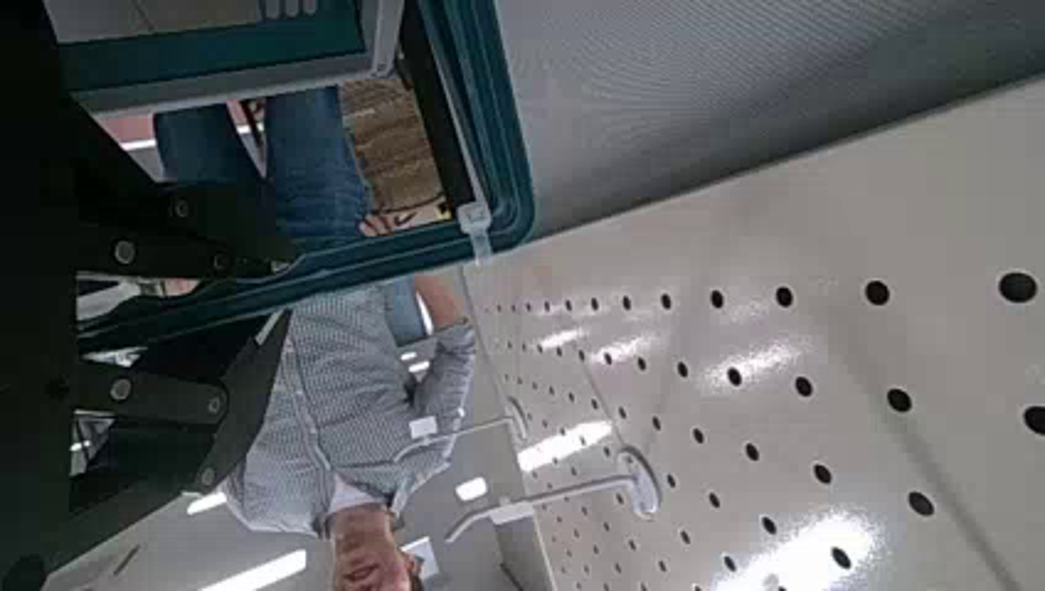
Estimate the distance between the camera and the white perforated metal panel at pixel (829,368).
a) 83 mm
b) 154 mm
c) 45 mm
b
